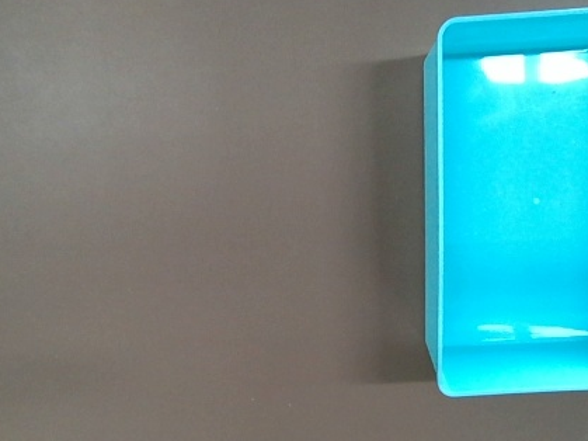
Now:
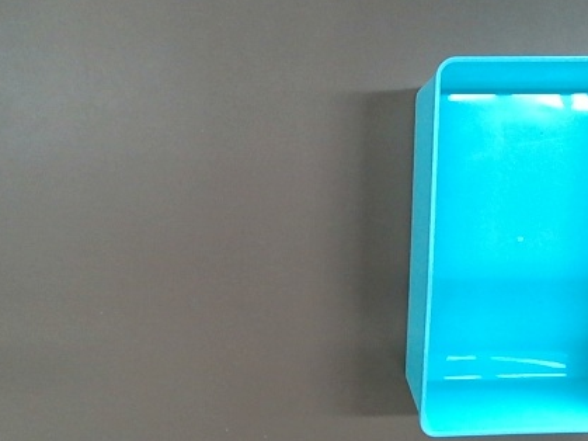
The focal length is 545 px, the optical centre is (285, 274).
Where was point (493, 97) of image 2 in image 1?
[501, 58]
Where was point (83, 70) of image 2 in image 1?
[100, 58]
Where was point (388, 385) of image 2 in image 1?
[408, 352]
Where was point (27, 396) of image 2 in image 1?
[63, 372]
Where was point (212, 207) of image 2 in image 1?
[229, 183]
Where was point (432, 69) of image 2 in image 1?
[436, 32]
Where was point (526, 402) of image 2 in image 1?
[547, 363]
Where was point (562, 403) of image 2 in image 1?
[583, 363]
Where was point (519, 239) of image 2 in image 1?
[536, 201]
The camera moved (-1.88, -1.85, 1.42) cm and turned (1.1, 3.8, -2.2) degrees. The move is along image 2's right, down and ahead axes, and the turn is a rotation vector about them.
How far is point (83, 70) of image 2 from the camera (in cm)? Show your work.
Same point in image 1: (100, 58)
Lens distortion: small
With the camera's turn undone = (100, 58) rotated by (-1.1, -3.8, 2.2) degrees = (69, 57)
Shift in x = 69 - 83 = -14 px
Pixels from centre = 69 - 285 = -216 px
Depth = (focal length · move right - pixels from centre · move ahead) / shift = (545 · (-1.88) - (-216) · 1.42) / (-14) = (-1024.6 - (-306.72)) / (-14) = -717.88 / (-14) = 51.3 cm
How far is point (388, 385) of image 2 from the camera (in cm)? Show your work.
Same point in image 1: (408, 352)
Lens distortion: small
With the camera's turn undone = (408, 352) rotated by (-1.1, -3.8, 2.2) degrees = (368, 366)
Shift in x = 368 - 388 = -20 px
Pixels from centre = 368 - 285 = 83 px
Depth = (focal length · move right - pixels from centre · move ahead) / shift = (545 · (-1.88) - 83 · 1.42) / (-20) = (-1024.6 - 117.86) / (-20) = -1142.46 / (-20) = 57.1 cm
